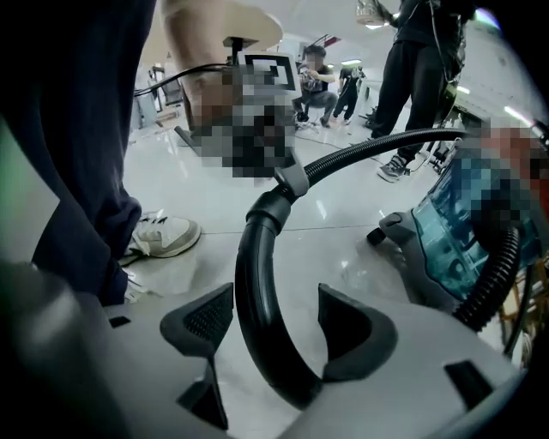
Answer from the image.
Depth-wise, the point at (316, 243) exceeds the point at (207, 261) by 42 mm.
The point at (327, 183) has a depth from the camera of 481 mm.
From where the picture was taken, the point at (230, 338) is about 169 mm away.
The real-world distance between the point at (207, 261) and the point at (295, 279) is approximately 189 mm.
The point at (337, 232) lies at roughly 323 mm from the camera.
